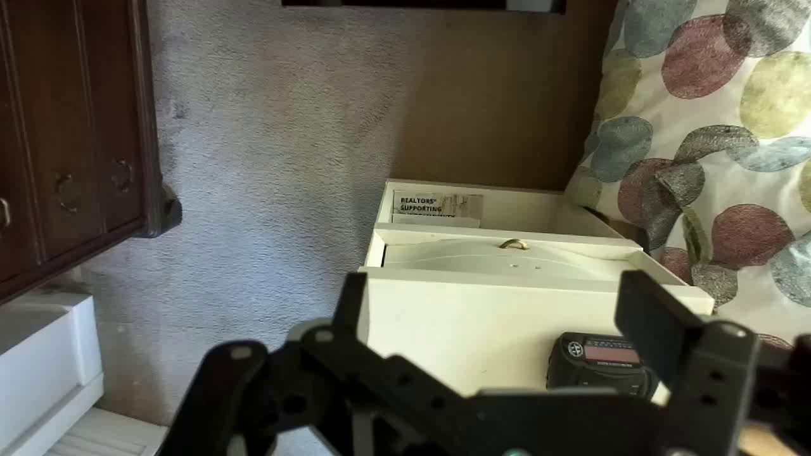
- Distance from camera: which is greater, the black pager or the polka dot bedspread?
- the polka dot bedspread
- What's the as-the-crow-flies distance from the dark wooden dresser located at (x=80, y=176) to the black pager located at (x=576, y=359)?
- 0.928m
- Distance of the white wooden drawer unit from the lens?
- 0.588m
